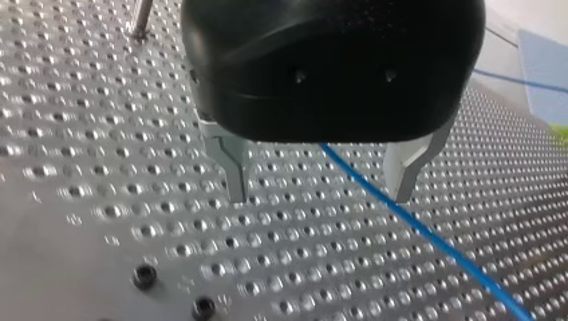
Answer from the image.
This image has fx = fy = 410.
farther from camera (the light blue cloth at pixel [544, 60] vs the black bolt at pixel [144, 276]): The light blue cloth.
